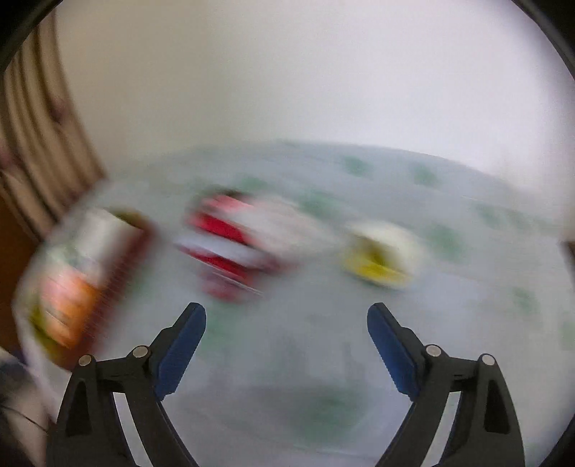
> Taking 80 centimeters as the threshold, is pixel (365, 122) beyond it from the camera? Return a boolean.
false
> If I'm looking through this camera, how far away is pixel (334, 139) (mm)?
410 millimeters
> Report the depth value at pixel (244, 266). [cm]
20.3 centimeters
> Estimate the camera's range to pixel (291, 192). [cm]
31.5 centimeters
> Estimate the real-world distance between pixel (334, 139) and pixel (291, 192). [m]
0.192 meters
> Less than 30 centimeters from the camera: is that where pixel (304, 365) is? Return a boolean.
true
